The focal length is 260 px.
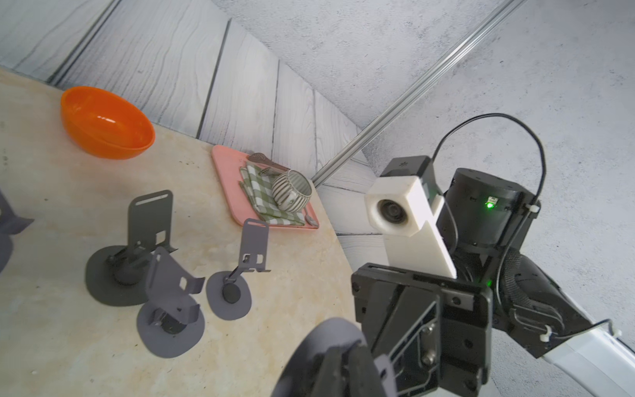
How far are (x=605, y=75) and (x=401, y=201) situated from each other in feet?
2.510

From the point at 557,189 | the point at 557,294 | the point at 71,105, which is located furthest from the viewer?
the point at 557,189

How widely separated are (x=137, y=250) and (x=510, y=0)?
961mm

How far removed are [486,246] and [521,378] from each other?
0.612 m

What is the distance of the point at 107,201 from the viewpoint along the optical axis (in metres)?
0.407

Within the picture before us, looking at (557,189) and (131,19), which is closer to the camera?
(131,19)

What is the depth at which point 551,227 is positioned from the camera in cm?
55.6

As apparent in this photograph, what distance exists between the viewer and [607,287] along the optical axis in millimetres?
485

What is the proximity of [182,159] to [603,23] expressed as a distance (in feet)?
3.188

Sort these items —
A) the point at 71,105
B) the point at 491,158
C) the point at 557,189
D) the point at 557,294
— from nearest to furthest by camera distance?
the point at 557,294, the point at 71,105, the point at 557,189, the point at 491,158

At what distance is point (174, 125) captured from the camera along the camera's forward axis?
59.9 centimetres

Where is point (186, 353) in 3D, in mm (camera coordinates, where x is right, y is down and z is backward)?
(-177, 197, -365)

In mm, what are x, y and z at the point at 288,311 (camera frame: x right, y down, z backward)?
(-57, 219, -537)

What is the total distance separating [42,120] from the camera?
40.7 cm

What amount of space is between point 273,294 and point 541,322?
0.442 metres

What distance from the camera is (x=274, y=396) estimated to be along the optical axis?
0.226 feet

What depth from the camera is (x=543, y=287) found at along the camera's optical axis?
8.13 inches

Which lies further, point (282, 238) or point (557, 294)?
point (282, 238)

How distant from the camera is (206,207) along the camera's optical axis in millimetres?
535

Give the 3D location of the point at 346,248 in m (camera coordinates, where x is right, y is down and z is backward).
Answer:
(0.103, 0.161, -0.866)

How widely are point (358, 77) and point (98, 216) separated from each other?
2.059 ft

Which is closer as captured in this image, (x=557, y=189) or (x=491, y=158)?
(x=557, y=189)

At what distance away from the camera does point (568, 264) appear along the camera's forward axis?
0.528m
